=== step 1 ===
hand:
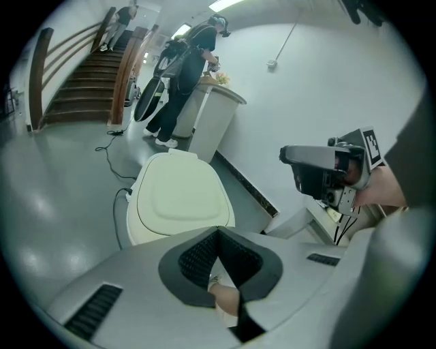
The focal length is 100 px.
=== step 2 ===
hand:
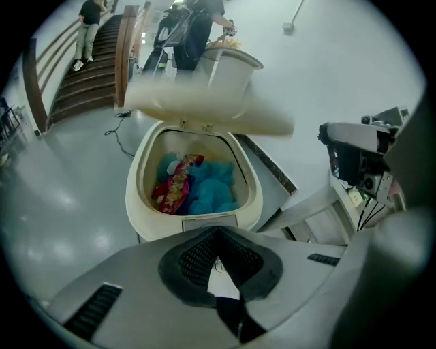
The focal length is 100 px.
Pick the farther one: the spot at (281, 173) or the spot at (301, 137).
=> spot at (281, 173)
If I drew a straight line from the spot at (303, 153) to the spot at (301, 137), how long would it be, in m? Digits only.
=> 0.135
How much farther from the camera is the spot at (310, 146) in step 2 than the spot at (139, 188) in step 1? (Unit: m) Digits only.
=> 0.500
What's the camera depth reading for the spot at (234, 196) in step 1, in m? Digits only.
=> 0.992
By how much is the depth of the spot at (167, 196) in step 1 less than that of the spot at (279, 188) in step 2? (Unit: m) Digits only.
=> 0.741
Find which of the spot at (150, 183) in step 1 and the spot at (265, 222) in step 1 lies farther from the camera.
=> spot at (265, 222) in step 1
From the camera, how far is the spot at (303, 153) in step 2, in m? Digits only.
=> 0.729
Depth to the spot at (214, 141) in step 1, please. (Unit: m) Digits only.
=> 1.025
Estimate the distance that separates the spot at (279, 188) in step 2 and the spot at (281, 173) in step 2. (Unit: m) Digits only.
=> 0.145
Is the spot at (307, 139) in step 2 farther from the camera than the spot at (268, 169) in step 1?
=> No.
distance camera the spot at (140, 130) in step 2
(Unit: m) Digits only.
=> 0.803
